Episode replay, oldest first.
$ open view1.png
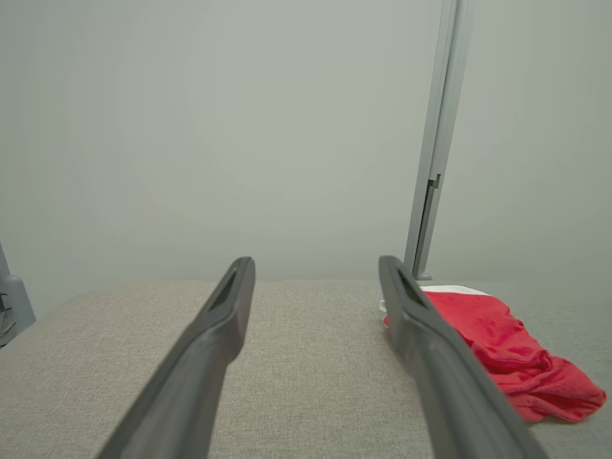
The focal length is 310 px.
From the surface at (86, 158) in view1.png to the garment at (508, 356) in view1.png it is 78.6 cm.
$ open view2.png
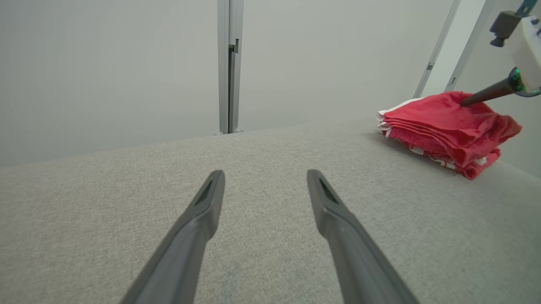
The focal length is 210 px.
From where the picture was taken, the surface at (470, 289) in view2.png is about 15.5 cm away.
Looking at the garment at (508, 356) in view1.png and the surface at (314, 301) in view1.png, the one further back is the surface at (314, 301) in view1.png.
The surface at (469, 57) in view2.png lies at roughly 87.3 cm from the camera.
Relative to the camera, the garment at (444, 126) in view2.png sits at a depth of 31.3 cm.
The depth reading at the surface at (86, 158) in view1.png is 66.1 cm.
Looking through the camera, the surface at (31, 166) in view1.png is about 65.5 cm away.
